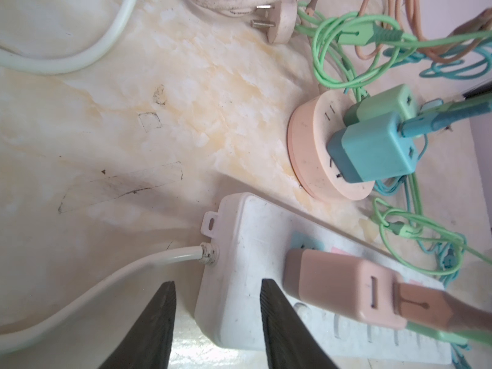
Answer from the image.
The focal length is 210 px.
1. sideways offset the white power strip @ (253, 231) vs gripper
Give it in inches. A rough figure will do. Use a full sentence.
Compared with the fingertips, the white power strip @ (253, 231) sits off to the side by 1 inch to the right.
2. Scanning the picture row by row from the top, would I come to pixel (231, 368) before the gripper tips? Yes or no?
No.
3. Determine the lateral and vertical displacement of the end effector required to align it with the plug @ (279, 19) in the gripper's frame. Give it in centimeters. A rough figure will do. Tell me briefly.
You'd move 6 centimeters right and 12 centimeters up.
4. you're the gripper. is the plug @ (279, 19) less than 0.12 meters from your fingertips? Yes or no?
No
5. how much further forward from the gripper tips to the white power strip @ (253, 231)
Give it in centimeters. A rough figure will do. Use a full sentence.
Looking down the gripper's axis, the fingertips are behind the white power strip @ (253, 231) by 3 centimeters.
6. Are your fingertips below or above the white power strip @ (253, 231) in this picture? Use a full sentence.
The fingertips appear below the white power strip @ (253, 231) in the picture.
